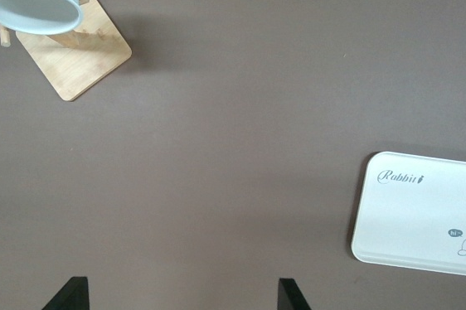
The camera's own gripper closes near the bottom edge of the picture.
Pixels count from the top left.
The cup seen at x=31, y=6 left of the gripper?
yes

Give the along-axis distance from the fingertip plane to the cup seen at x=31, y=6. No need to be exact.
approximately 23 cm

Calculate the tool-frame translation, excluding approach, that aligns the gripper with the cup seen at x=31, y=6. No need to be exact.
left 19 cm, then up 24 cm

